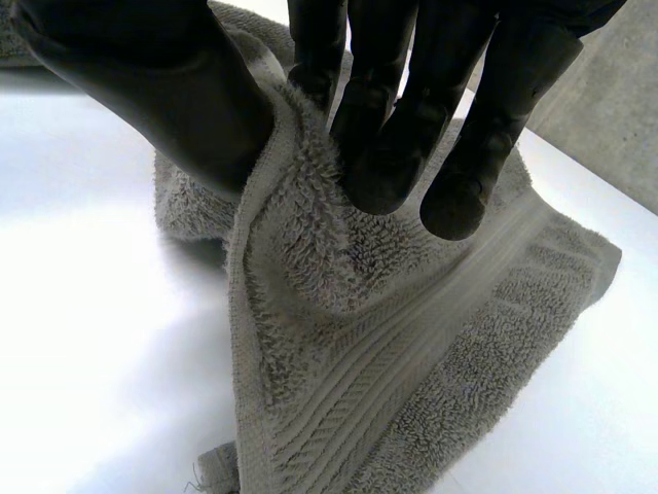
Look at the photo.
Checking the point at <74, 311> against the point at <175, 248>, the one with less depth is the point at <74, 311>.
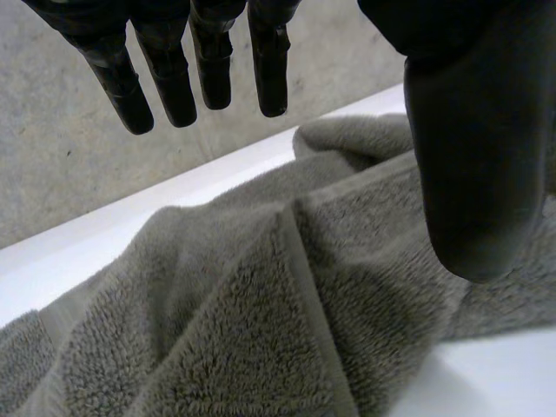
Checking the point at <64, 271> against the point at <163, 167>, the one with less depth is the point at <64, 271>.
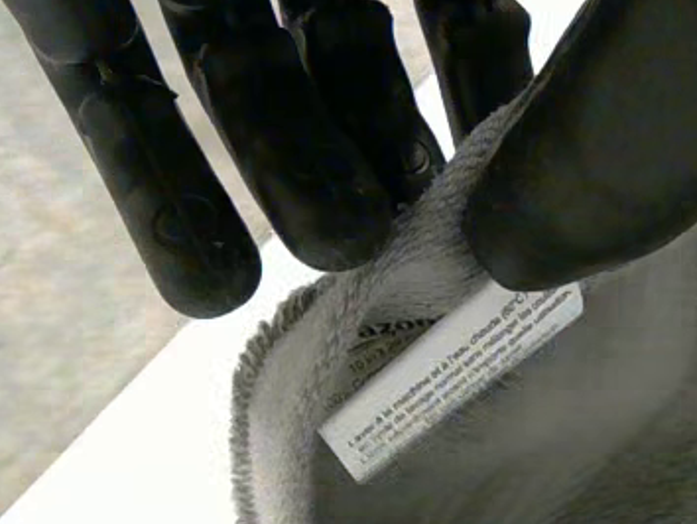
Checking the point at <134, 497> against the point at <95, 353>, the one with less depth is the point at <134, 497>.
